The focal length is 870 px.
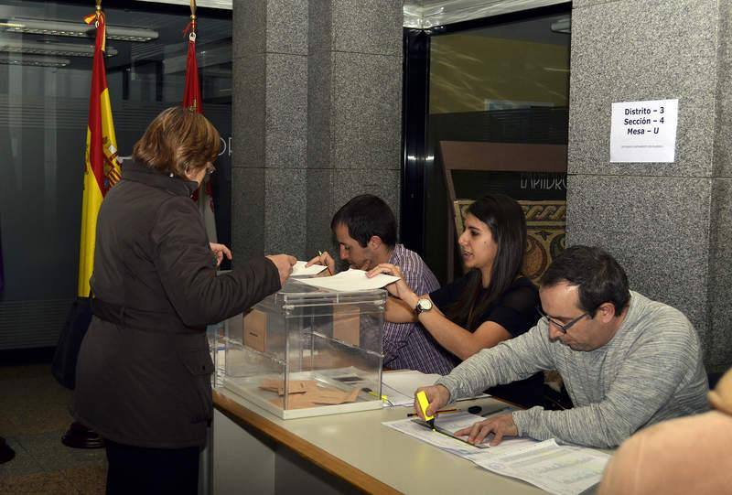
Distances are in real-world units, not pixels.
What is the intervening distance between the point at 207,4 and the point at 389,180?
1693 millimetres

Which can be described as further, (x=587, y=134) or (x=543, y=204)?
(x=543, y=204)

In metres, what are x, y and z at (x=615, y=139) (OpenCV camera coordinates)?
(0.84, -0.37, 2.94)

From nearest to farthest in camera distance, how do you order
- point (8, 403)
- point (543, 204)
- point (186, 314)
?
point (186, 314) < point (543, 204) < point (8, 403)

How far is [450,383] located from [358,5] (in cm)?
281

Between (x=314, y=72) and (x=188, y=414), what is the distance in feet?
9.65

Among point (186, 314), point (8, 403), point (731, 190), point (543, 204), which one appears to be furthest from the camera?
point (8, 403)

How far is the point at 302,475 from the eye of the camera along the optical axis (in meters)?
2.72

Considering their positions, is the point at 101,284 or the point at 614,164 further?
the point at 614,164

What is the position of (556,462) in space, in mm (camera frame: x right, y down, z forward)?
(448, 505, 2045)

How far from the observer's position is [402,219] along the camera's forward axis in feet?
16.6

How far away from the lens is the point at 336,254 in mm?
4750

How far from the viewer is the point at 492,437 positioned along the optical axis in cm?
226

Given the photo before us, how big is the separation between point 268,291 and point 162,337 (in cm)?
30

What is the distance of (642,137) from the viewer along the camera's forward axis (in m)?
2.83

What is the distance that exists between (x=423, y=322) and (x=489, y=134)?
77.7 inches

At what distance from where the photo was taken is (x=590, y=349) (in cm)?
231

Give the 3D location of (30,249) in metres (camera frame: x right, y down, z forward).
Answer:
(-2.26, 0.01, 5.86)

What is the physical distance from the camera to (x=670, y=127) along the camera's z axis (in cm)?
276

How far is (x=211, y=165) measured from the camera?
2469mm

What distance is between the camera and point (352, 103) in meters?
4.72

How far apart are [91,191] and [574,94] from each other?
269 centimetres
